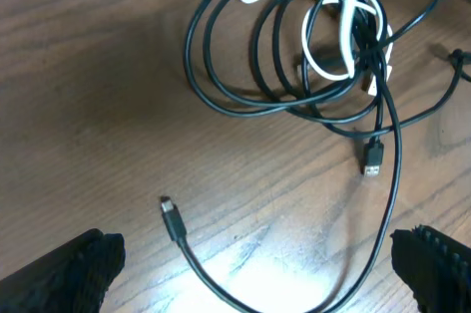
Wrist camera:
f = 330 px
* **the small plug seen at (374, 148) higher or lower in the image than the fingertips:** higher
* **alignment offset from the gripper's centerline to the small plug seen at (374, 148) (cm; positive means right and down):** [9.2, 5.3]
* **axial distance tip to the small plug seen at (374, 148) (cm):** 15.9
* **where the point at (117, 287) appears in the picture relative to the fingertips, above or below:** below
